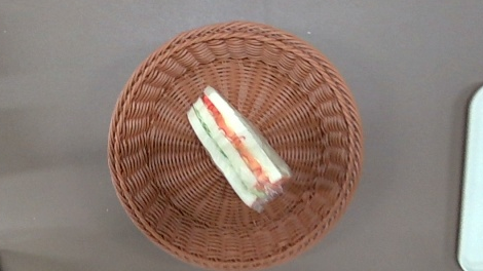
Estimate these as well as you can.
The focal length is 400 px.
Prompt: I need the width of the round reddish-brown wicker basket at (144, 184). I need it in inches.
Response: 11.4 in.

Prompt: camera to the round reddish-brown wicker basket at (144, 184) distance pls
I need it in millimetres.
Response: 499 mm.

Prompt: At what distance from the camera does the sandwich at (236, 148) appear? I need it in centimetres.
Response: 41.0 cm.

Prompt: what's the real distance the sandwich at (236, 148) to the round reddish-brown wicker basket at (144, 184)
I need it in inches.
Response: 5.8 in.

